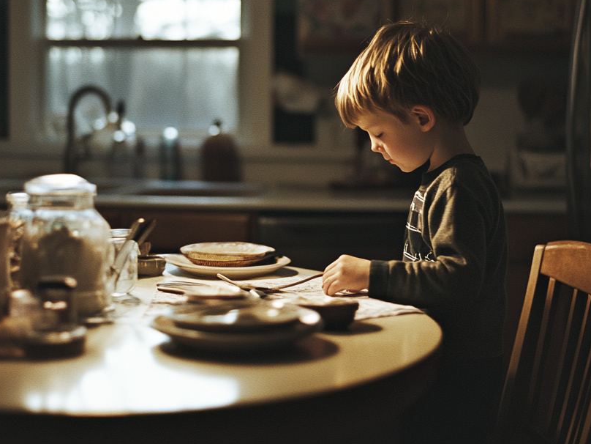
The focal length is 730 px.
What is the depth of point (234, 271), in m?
1.348
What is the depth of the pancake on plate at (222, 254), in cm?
140.6
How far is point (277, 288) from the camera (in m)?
1.246
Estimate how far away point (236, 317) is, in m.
0.923
